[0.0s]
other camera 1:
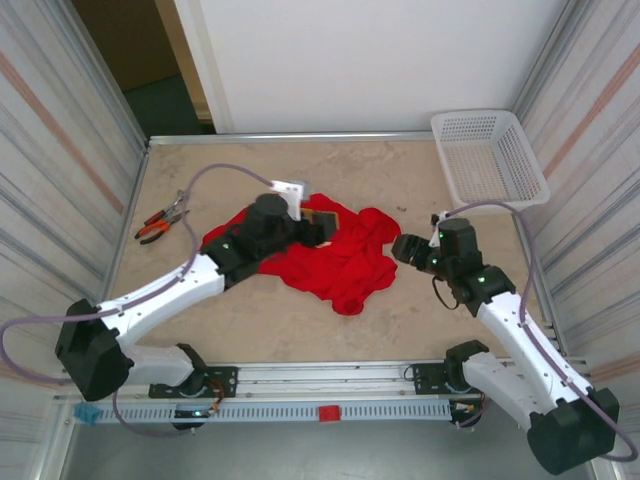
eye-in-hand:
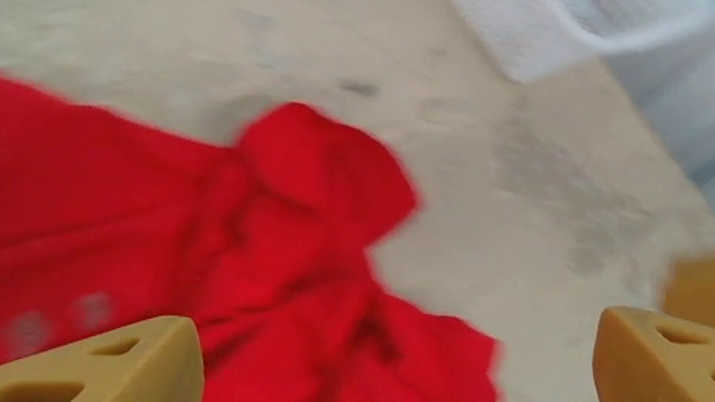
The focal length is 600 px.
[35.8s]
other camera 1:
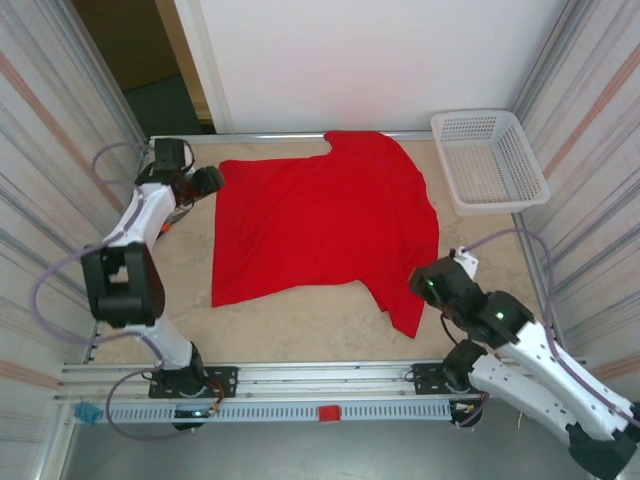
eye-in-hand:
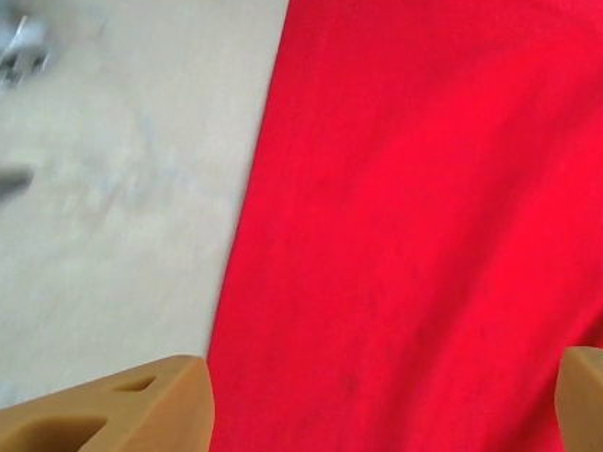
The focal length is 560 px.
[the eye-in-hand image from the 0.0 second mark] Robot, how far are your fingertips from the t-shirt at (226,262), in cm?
Around 23.0 centimeters

